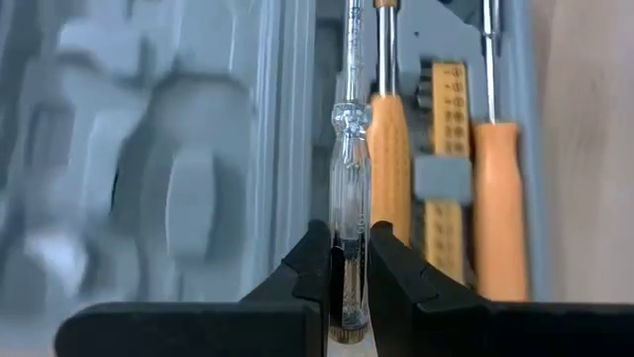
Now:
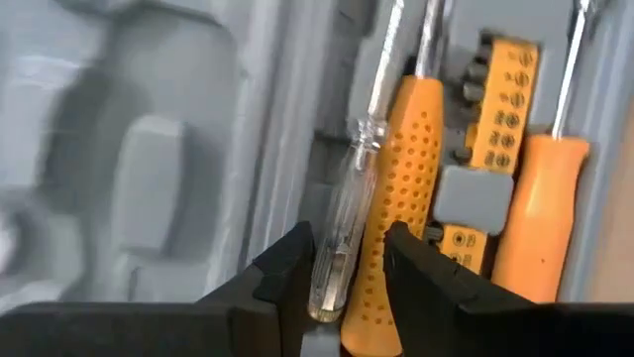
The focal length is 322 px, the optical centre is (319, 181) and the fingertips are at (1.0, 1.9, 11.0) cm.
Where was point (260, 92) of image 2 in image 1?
[268, 119]
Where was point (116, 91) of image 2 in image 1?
[159, 138]
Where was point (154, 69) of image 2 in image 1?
[187, 119]
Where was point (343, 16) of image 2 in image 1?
[320, 65]
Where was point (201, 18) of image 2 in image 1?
[218, 78]
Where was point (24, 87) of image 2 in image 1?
[97, 139]
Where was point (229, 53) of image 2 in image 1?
[240, 100]
